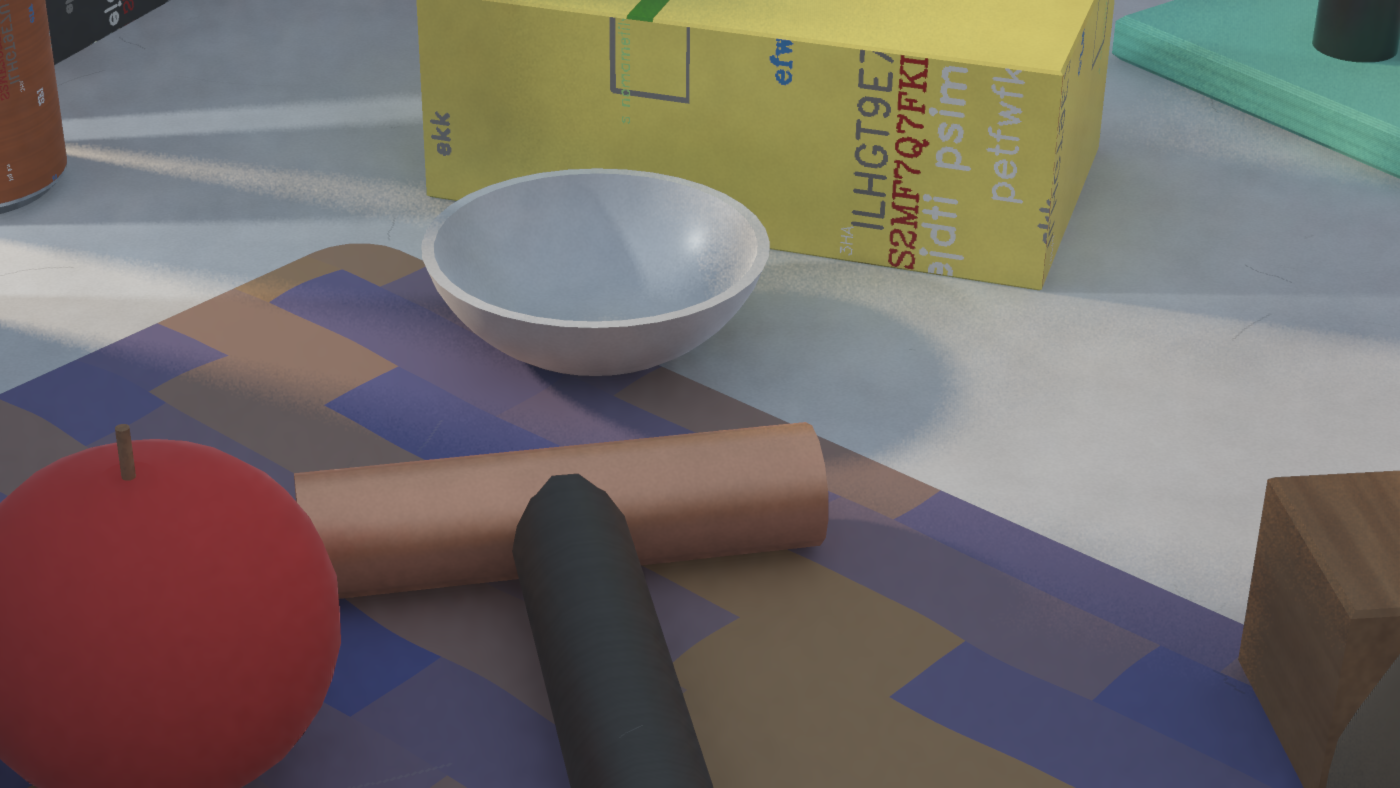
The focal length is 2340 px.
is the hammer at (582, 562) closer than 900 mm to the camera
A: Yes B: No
A
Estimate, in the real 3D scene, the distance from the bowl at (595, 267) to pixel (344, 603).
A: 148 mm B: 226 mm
A
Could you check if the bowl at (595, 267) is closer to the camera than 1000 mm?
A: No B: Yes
B
